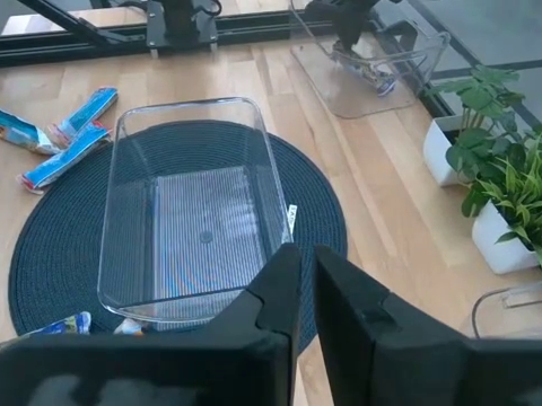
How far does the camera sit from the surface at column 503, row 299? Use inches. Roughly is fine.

11in

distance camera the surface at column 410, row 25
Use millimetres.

649mm

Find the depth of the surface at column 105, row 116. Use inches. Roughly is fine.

22in

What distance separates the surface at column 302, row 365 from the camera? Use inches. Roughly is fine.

14in

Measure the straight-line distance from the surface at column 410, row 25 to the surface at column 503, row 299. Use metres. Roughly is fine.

0.54m

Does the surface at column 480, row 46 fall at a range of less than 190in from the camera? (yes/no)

yes

